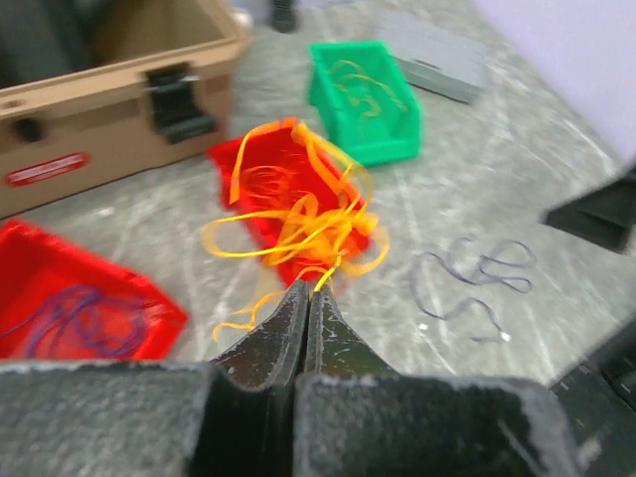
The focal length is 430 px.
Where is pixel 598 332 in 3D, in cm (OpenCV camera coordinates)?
(36.7, 12.3, 54.4)

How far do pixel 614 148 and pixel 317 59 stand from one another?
549mm

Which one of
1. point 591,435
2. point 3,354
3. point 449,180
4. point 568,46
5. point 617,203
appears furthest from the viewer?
point 568,46

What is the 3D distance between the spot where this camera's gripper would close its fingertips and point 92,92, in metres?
0.33

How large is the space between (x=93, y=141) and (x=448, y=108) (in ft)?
1.73

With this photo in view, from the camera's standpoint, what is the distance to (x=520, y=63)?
2.627 feet

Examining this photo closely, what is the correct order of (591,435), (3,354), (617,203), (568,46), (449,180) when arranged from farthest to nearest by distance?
(568,46)
(449,180)
(591,435)
(3,354)
(617,203)

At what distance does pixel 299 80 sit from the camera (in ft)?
2.21

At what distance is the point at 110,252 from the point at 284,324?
1.462ft

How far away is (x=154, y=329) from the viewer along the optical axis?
0.41 m

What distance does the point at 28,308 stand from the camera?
0.43m

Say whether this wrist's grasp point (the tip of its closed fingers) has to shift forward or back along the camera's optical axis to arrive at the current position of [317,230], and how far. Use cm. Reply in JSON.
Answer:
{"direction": "forward", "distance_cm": 33.7}

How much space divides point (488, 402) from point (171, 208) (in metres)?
0.53

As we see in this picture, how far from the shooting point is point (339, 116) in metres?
0.56

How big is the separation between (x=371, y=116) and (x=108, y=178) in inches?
14.54

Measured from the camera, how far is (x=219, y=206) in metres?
0.54

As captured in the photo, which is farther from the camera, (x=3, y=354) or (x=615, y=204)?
(x=3, y=354)

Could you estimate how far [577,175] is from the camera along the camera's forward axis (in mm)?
680

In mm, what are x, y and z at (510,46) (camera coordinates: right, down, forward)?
(376, -375, 822)

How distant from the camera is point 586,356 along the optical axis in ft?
1.72

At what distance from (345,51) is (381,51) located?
0.06m

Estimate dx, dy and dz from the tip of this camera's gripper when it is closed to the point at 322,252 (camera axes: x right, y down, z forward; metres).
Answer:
(0.007, -0.002, 0.329)

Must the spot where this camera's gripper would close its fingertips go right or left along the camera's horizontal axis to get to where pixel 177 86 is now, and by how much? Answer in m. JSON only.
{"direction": "left", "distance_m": 0.135}

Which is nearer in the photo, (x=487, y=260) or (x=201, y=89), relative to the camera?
(x=201, y=89)

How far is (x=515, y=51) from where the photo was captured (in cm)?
81.7

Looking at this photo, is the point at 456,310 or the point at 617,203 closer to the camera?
the point at 617,203

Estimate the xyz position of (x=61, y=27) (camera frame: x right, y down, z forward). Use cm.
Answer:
(-28.5, -23.5, 48.3)
